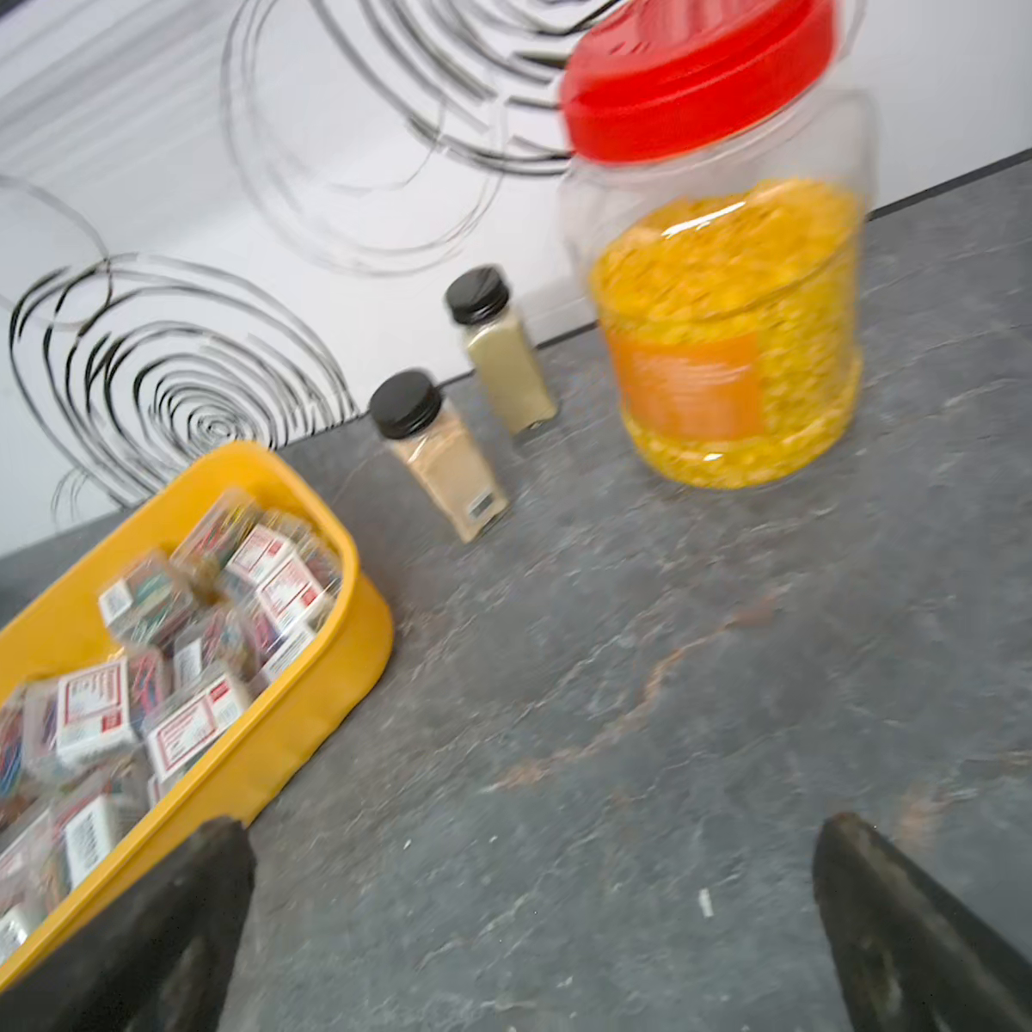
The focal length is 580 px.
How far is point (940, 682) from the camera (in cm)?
24.3
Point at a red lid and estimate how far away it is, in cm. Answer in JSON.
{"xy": [684, 70], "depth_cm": 19.8}
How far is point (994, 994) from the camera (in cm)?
6.0
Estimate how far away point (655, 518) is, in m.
0.346
